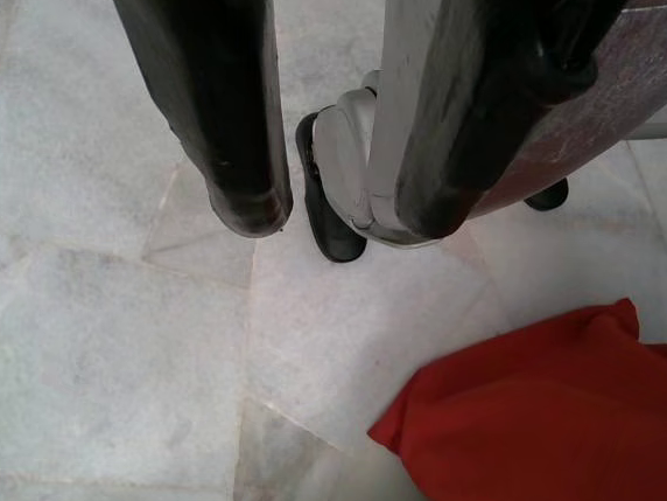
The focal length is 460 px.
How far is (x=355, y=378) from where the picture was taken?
60.3 cm

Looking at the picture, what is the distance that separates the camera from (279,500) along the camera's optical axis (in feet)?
1.925

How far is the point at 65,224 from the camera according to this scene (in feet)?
1.887

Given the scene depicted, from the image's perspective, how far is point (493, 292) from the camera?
62.6 centimetres

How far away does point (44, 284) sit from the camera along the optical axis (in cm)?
56.9

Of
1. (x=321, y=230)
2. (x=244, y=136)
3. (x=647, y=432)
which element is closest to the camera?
(x=244, y=136)

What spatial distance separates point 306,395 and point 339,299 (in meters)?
0.130

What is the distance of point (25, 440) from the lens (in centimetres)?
55.7

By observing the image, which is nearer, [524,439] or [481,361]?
[524,439]

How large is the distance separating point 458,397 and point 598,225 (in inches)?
13.56

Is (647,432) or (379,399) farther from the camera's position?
(379,399)

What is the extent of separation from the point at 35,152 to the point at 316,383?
455mm

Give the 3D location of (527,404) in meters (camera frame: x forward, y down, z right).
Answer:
(0.398, 0.134, 0.168)

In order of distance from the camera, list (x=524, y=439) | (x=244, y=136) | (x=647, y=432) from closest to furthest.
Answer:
(x=244, y=136)
(x=647, y=432)
(x=524, y=439)

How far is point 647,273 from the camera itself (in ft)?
2.130

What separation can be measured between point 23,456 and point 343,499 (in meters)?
0.393

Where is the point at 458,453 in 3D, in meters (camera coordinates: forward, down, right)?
(0.435, 0.192, 0.119)

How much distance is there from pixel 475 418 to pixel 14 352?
0.537 metres

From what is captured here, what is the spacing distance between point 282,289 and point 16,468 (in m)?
0.379

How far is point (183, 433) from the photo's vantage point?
57.6 centimetres

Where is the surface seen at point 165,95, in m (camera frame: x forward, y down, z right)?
(0.062, -0.021, -0.023)

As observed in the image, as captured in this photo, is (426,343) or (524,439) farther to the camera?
(426,343)

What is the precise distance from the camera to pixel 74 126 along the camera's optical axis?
58.2 centimetres
